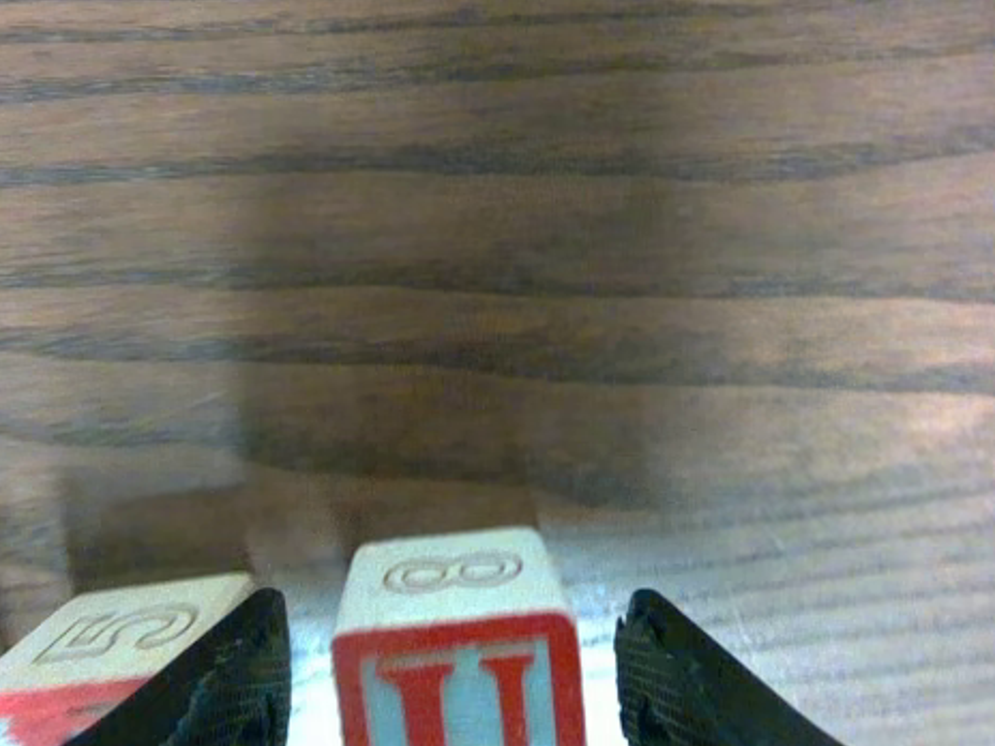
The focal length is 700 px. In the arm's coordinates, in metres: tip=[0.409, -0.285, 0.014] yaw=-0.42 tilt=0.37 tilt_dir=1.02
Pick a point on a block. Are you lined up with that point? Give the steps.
Block: pixel (455, 631)
Going straight down, the gripper lands at: (442, 630)
Offset right in the picture ≈ 0.001 m
Offset up in the picture ≈ 0.005 m
Picture right, in the arm's axes = (cos(yaw), sin(yaw)) = (cos(-0.42), sin(-0.42)) = (0.913, -0.408)
Picture up, in the arm's axes = (-sin(yaw), cos(yaw)) = (0.408, 0.913)
Move = offset right × picture right + offset up × picture up = 0.001 × (0.913, -0.408) + 0.005 × (0.408, 0.913) = (0.003, 0.004) m
Goal = tip + move = (0.409, -0.285) + (0.003, 0.004) = (0.412, -0.281) m
Distance to move = √(0.003² + 0.004²) = 0.005 m
Lined up (within 0.02 m)? 0.005 < 0.02, so yes
